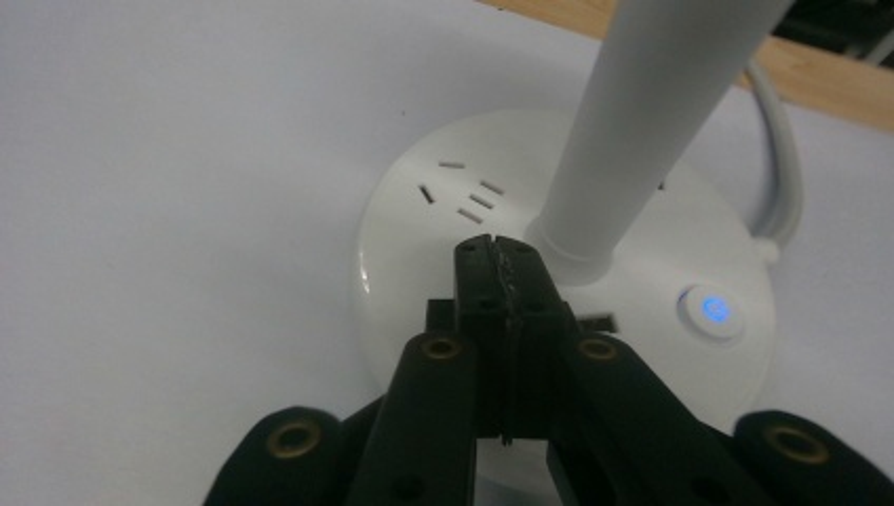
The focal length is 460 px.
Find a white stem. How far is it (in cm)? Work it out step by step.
Location: (652, 117)
Edges: (589, 79), (686, 147)
Apparent span = sqrt((686 - 589)^2 + (147 - 79)^2) = 118 px
Real span ≈ 2.2 cm
Depth = focal length * real span / apparent span = 460 * 2.2 / 118 = 8.6 cm
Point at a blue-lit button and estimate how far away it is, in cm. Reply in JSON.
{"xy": [713, 308], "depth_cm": 11.9}
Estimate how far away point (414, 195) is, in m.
0.134
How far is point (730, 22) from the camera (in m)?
0.063
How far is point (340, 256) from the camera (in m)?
0.155
